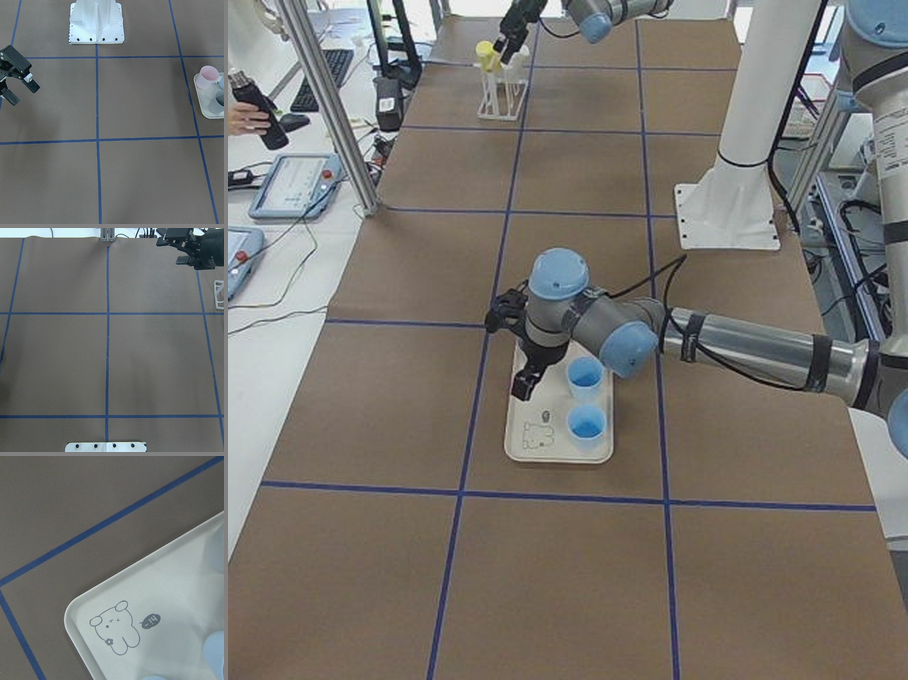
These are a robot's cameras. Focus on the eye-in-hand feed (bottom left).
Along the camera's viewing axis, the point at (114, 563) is 31cm out.
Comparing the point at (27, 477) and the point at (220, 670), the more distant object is the point at (27, 477).
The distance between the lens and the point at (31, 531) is 32cm.
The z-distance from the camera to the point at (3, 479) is 33cm.
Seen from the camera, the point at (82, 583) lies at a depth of 31cm.
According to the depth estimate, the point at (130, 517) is 32cm from the camera.
